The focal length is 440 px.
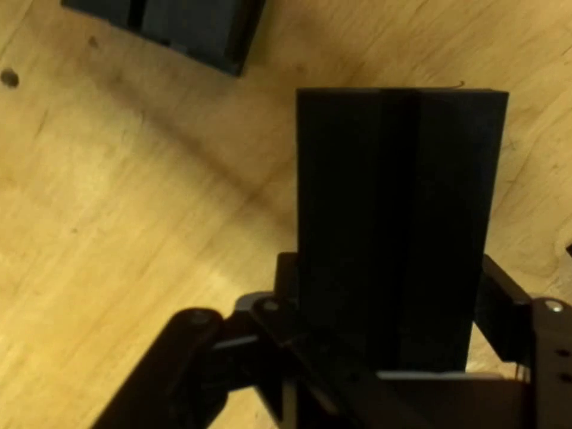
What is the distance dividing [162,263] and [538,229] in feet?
0.691

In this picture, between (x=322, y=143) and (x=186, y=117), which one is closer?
(x=322, y=143)

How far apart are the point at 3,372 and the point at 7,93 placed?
0.170 metres

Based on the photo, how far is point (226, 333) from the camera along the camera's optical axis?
11.5 cm

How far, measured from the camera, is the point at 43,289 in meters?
0.263

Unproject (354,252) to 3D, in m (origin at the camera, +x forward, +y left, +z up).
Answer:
(0.143, -0.023, -0.013)

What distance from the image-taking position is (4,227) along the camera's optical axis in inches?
10.00

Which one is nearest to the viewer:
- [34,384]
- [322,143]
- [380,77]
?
[322,143]

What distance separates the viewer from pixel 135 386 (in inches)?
3.50

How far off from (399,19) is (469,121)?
10.8 cm

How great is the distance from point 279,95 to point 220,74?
0.105ft

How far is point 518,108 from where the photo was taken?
220 mm

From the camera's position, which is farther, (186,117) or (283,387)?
(186,117)

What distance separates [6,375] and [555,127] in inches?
13.77

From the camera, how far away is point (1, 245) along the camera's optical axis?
0.257m

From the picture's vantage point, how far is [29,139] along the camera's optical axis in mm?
240

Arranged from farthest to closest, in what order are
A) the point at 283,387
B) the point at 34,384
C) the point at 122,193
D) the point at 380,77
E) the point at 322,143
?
the point at 34,384
the point at 122,193
the point at 380,77
the point at 322,143
the point at 283,387

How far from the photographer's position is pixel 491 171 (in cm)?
13.4

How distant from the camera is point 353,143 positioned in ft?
0.431

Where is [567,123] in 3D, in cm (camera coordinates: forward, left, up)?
(21.9, -14.5, 4.7)

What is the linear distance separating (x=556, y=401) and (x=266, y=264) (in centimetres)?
18.5

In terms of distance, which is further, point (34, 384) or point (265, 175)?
point (34, 384)

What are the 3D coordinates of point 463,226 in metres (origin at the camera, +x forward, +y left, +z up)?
(0.140, -0.058, -0.004)
